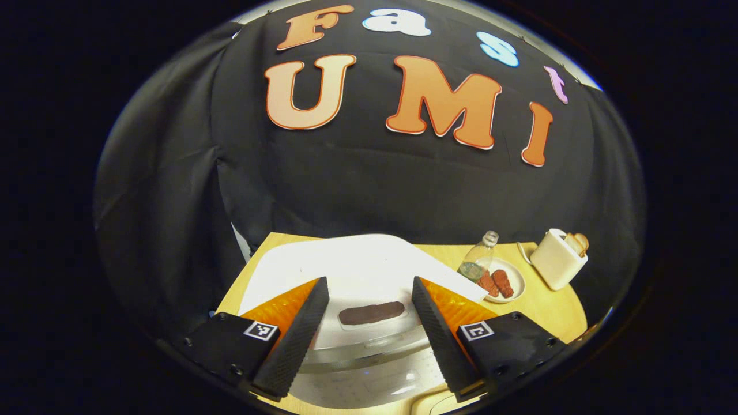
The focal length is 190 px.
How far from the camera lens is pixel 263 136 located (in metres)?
0.548

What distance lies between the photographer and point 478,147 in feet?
1.590

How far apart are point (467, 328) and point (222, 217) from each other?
37.08 inches

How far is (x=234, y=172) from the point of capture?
2.049 feet

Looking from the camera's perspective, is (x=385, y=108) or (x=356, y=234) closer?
(x=385, y=108)

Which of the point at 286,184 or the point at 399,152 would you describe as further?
the point at 286,184

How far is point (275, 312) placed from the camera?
90 mm

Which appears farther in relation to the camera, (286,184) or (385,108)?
(286,184)

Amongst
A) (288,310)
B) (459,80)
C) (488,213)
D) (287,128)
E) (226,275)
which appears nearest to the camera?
(288,310)

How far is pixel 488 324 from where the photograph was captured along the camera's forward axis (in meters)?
0.062

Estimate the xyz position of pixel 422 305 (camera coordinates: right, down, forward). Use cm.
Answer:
(4.1, 8.2, 11.9)

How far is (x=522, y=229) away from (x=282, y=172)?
105.3cm

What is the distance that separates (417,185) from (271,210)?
639 mm

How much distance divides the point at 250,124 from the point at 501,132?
902mm

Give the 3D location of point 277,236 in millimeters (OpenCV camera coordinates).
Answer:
(-343, 113, 622)

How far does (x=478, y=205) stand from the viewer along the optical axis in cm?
59.0

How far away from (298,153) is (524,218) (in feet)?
3.151

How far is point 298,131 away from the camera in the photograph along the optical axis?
0.515 meters

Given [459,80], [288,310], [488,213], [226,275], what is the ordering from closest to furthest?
[288,310] < [459,80] < [488,213] < [226,275]

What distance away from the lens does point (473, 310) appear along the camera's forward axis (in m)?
0.087

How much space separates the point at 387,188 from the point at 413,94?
350mm

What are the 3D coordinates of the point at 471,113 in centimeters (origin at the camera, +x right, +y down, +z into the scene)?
(31.4, -33.6, 42.9)

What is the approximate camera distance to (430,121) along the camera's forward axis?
0.464m
